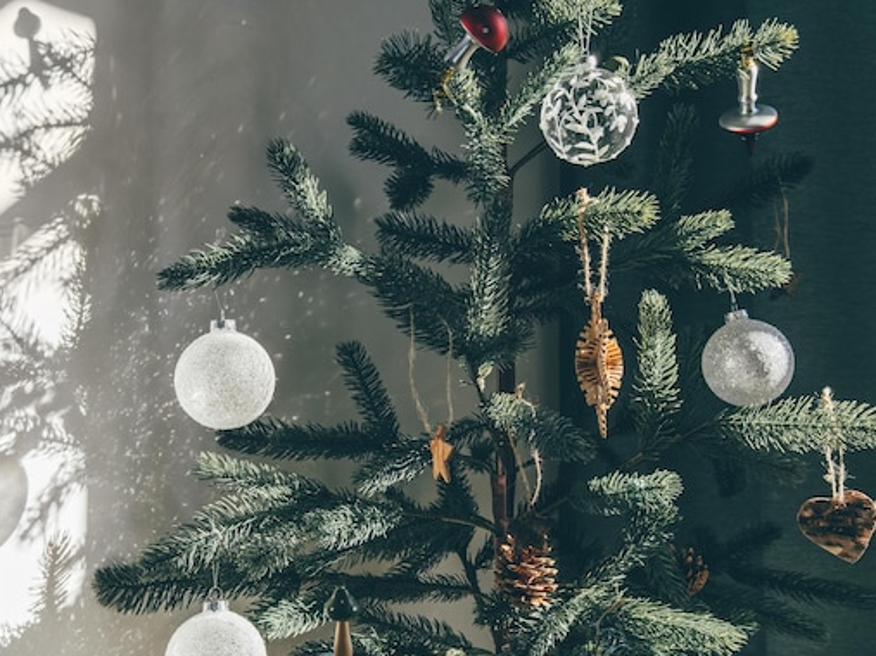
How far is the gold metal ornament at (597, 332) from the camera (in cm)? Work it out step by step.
Edge pixels: (581, 188), (605, 437)
Physical span ≈ 25.5 cm
Apparent span = √((605 - 581)² + (437 - 188)²) = 250 px
Focal length ≈ 1150 px
Depth = focal length × physical span / apparent span = 1150 × 25.5 / 250 = 117.3 cm
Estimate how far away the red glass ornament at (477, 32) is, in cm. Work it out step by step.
Edge pixels: (499, 8), (449, 68)
Physical span ≈ 7.5 cm
Apparent span = √((499 - 449)² + (68 - 8)²) = 78 px
Depth = focal length × physical span / apparent span = 1150 × 7.5 / 78 = 110.6 cm
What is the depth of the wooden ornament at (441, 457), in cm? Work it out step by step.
Edge pixels: (441, 425), (441, 481)
Physical span ≈ 5.9 cm
Apparent span = 481 - 425 = 56 px
Depth = focal length × physical span / apparent span = 1150 × 5.9 / 56 = 121.2 cm
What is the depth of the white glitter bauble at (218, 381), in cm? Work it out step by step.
Edge pixels: (224, 319), (224, 430)
Physical span ≈ 11.5 cm
Apparent span = 430 - 319 = 111 px
Depth = focal length × physical span / apparent span = 1150 × 11.5 / 111 = 119.1 cm
